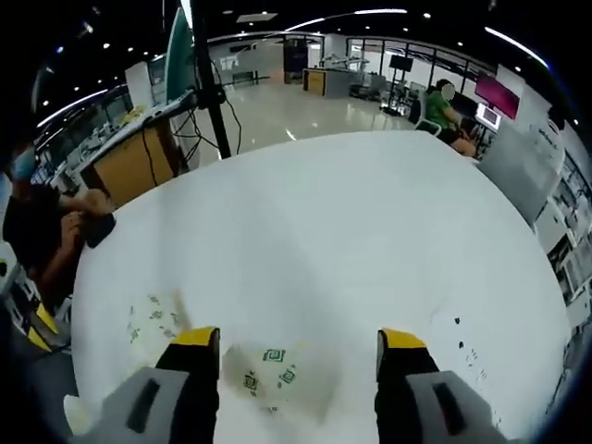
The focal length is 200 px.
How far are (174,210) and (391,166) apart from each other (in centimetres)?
44.6

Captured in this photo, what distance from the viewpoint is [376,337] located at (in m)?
0.170

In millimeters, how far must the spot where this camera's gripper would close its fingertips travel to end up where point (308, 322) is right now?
65

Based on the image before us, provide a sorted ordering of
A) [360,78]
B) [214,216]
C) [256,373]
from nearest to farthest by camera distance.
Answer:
[256,373] < [214,216] < [360,78]

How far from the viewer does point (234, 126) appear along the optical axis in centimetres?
235.6

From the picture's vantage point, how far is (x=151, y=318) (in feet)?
0.568

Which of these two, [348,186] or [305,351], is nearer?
[305,351]

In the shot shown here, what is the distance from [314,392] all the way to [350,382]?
3.5 centimetres

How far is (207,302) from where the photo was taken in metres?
0.194

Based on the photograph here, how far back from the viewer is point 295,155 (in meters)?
0.385

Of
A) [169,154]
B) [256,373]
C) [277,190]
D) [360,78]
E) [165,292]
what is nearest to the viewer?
[256,373]

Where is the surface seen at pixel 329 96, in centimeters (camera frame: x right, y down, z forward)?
(69.3, -300.1, 336.8)

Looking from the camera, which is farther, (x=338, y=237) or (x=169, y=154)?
(x=169, y=154)

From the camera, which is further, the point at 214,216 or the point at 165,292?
the point at 214,216

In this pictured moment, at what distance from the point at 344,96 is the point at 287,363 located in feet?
15.527

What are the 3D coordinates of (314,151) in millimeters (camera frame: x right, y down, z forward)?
(38, -186, 399)

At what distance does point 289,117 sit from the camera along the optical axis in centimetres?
248.4

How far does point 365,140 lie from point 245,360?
536mm

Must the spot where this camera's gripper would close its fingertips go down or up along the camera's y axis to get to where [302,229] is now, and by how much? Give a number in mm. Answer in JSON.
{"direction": "up", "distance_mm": 62}

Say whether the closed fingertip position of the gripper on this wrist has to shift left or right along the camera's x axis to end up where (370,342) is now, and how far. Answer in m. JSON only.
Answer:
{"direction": "right", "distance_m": 0.064}

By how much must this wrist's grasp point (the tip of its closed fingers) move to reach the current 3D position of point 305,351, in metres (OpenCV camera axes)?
(-0.004, 0.059, 0.037)

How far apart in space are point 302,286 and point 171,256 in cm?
18.6

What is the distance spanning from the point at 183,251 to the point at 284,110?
3.297 m

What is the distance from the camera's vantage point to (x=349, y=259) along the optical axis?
0.230 m

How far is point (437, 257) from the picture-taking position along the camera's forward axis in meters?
0.227

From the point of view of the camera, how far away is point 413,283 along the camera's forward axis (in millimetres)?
205

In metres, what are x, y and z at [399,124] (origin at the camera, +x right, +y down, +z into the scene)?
(1.738, -1.900, 2.587)
